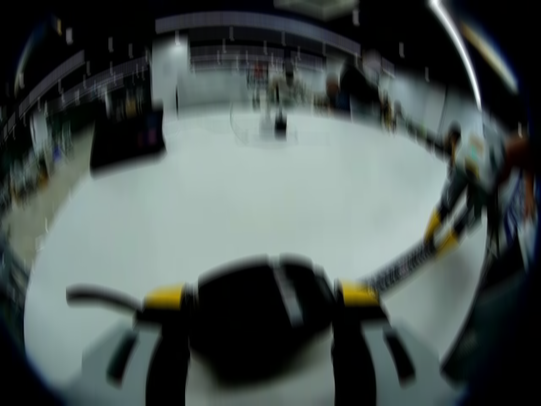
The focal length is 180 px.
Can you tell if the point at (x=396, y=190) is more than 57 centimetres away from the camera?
Nope

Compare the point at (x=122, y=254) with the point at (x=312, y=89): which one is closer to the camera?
The point at (x=122, y=254)

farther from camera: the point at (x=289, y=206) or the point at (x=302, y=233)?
The point at (x=289, y=206)

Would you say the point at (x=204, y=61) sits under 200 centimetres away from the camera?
Nope

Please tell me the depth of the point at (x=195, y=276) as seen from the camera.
About 15 centimetres

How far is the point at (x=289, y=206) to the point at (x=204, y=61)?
About 634 centimetres

